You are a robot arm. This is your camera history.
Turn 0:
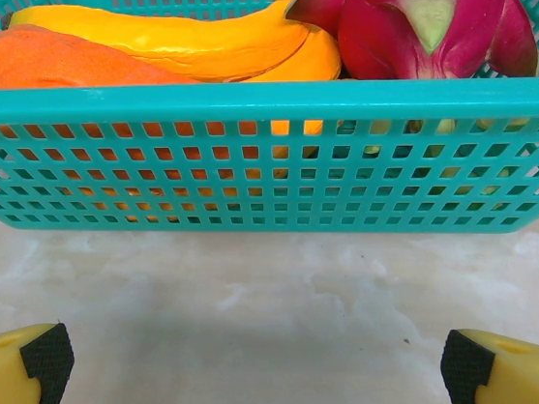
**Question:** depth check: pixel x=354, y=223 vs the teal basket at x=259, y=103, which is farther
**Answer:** Pixel x=354, y=223.

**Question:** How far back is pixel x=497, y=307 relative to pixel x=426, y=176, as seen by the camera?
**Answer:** ~2.7 cm.

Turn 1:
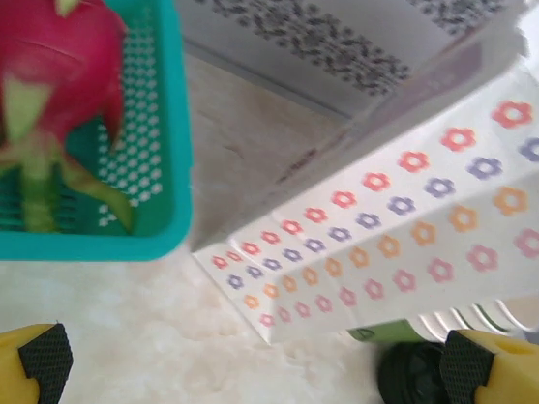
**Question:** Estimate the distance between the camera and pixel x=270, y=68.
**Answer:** ~52.7 cm.

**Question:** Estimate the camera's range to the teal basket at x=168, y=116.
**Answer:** ~25.1 cm.

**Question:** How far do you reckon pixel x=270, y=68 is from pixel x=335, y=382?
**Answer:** ~40.0 cm.

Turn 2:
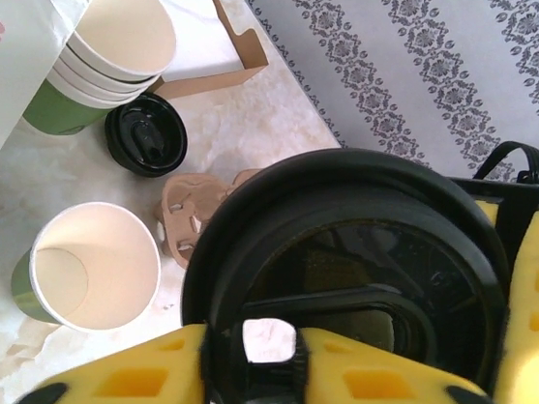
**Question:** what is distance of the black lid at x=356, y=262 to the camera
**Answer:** ~8.8 cm.

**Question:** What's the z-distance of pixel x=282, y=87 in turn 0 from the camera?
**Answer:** ~10.5 cm.

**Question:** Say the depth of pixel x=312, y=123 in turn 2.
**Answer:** ~71.5 cm.

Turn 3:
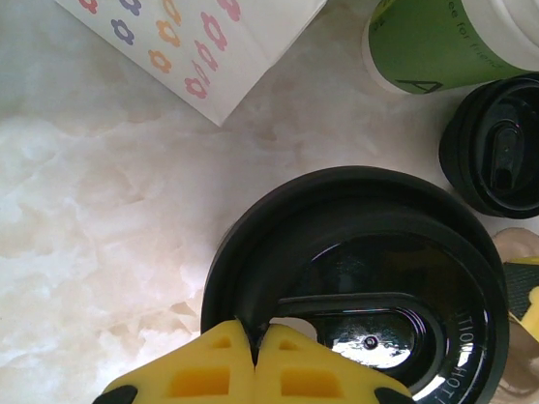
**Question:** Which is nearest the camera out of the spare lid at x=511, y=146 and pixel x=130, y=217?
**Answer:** Pixel x=130, y=217.

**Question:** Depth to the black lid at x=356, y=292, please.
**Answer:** ~10.1 cm.

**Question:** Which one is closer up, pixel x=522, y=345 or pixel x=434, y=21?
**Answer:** Pixel x=434, y=21.

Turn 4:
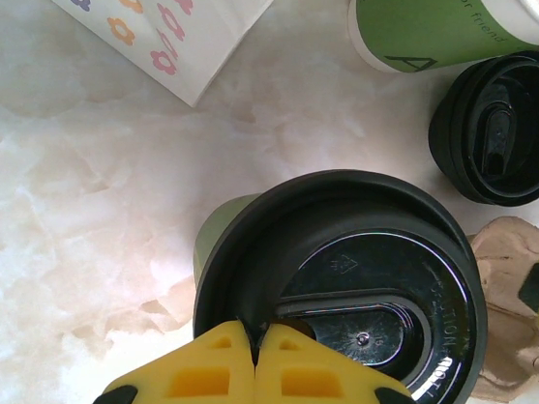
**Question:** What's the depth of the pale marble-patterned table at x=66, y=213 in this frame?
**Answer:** ~18.6 cm.

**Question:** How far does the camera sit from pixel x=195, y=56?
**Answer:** ~13.9 cm.

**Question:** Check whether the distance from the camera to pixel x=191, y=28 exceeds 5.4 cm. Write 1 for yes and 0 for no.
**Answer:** 1

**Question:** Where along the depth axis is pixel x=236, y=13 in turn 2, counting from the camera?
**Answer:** ~63.4 cm.

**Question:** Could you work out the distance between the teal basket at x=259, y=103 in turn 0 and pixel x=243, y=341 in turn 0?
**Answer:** ~10.8 cm.

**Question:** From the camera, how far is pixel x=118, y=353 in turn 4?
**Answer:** ~19.9 cm.

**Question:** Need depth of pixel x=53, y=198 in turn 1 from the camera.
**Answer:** ~25.7 cm.

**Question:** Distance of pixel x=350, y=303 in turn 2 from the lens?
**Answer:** ~8.7 cm.

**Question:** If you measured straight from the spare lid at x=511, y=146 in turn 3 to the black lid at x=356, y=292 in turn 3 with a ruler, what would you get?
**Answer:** ~21.8 cm.

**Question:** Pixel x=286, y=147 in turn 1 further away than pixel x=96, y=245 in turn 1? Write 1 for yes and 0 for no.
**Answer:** 1

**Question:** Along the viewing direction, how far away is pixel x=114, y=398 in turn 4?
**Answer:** ~5.9 cm.

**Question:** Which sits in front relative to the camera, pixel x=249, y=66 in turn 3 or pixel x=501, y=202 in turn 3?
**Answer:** Pixel x=249, y=66 in turn 3.

